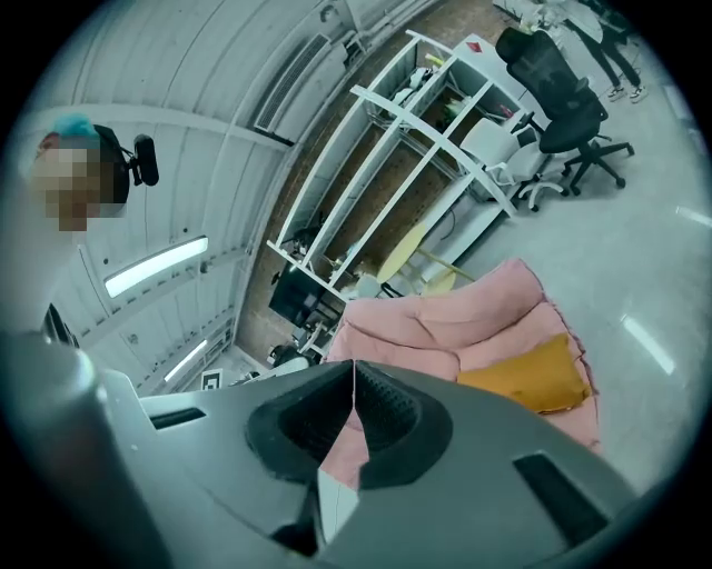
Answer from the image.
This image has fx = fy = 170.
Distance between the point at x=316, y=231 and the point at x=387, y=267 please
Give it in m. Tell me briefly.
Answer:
The point at x=316, y=231 and the point at x=387, y=267 are 1.07 metres apart.
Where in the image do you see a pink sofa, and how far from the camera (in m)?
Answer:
x=445, y=323, 0.53 metres
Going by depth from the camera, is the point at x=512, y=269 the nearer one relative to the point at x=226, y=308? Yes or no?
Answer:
Yes.
